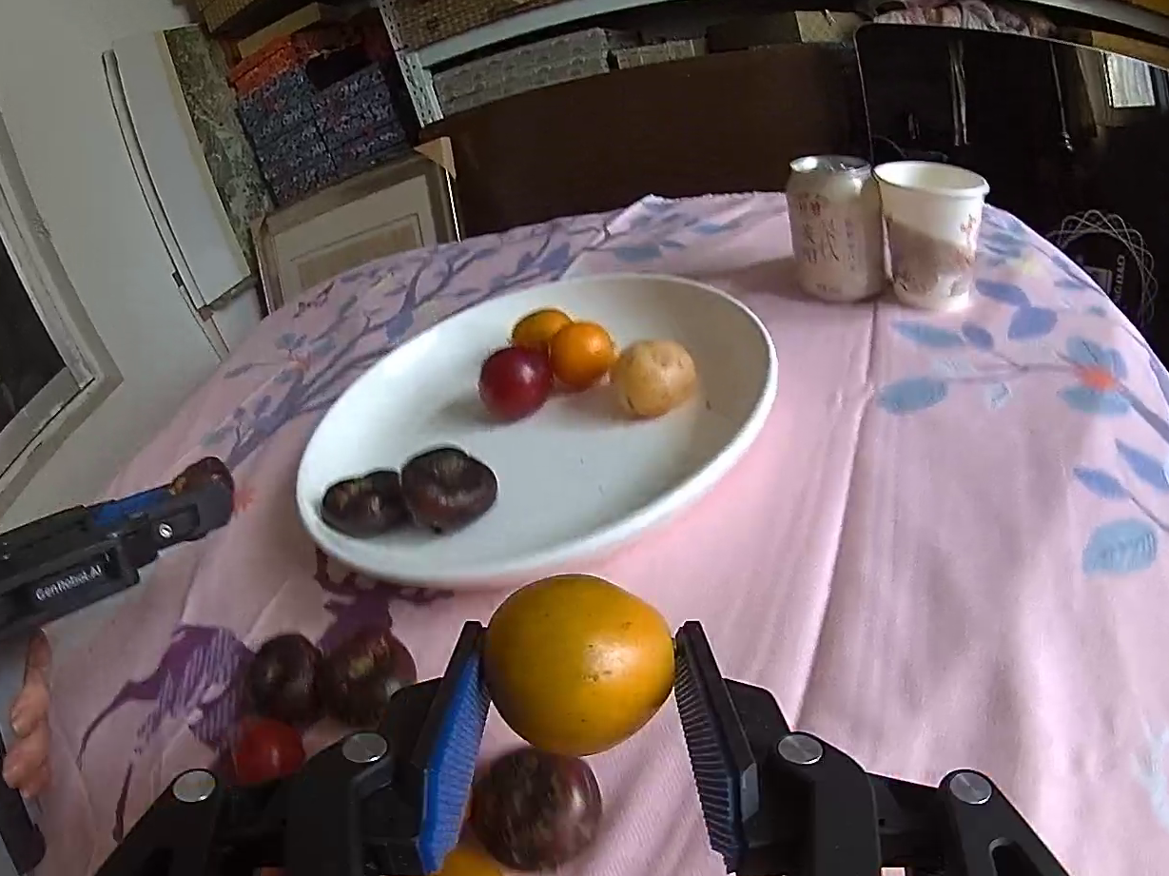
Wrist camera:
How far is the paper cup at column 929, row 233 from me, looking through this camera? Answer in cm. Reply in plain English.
The paper cup at column 929, row 233 is at a depth of 27.5 centimetres.
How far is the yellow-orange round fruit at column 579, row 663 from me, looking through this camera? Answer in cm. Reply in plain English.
The yellow-orange round fruit at column 579, row 663 is at a depth of 9.8 centimetres.
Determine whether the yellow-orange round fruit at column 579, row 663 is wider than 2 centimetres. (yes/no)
Yes.
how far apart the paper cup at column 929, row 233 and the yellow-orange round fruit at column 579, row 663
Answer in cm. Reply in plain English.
The paper cup at column 929, row 233 and the yellow-orange round fruit at column 579, row 663 sit about 32.3 centimetres from each other.
